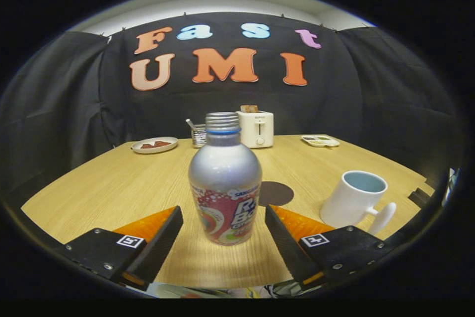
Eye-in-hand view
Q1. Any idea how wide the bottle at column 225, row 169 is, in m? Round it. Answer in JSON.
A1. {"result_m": 0.06}

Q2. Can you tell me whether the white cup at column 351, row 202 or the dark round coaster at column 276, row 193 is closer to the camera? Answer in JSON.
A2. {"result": "white cup"}

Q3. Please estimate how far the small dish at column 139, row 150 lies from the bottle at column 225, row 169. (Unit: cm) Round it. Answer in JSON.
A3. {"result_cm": 55}

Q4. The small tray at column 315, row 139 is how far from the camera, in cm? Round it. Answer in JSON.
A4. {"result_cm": 64}

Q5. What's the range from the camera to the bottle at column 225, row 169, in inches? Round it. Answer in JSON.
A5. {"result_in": 5}

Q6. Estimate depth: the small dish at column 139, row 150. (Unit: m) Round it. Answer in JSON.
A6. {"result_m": 0.58}

